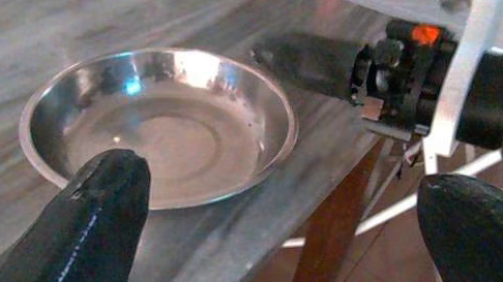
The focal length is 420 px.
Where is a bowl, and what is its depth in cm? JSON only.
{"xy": [160, 123], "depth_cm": 28.3}
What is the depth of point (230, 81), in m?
0.317
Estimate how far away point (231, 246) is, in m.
0.215
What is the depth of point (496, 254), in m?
0.074
